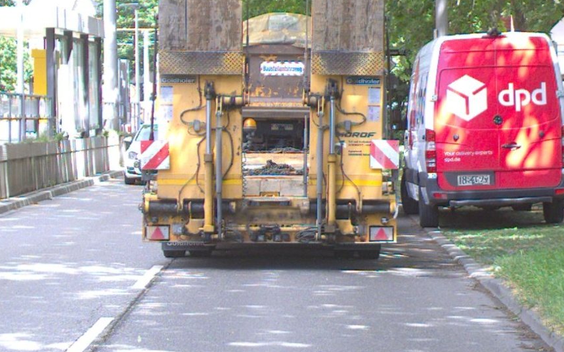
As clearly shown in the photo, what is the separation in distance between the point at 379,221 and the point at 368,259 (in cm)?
187

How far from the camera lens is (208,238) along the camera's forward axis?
2206 cm

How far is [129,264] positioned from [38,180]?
16.5 meters

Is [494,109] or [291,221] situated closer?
[291,221]

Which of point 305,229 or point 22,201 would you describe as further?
point 22,201

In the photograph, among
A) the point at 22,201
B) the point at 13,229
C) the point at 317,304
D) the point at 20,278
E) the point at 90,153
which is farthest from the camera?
the point at 90,153

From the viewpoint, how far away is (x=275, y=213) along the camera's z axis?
21.9 meters

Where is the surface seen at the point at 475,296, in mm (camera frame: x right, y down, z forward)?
(1695, 1046, 19653)

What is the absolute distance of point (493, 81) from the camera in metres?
29.6

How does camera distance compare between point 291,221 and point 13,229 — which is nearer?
point 291,221

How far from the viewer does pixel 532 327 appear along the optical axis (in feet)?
54.6

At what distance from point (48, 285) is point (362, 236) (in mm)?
3369

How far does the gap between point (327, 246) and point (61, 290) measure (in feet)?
11.2

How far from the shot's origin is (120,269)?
22237 millimetres

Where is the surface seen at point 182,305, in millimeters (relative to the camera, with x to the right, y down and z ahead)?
(-805, 1042, 18280)

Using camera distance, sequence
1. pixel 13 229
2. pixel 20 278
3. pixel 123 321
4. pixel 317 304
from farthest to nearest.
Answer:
pixel 13 229, pixel 20 278, pixel 317 304, pixel 123 321

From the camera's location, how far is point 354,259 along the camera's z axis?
944 inches

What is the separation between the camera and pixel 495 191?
29.6m

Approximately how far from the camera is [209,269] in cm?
2249

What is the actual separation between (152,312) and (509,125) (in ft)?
41.6

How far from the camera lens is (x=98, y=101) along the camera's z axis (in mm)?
51465

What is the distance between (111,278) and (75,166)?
78.8ft

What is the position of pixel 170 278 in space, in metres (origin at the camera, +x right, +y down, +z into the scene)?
(-1.06, 0.97, 21.33)
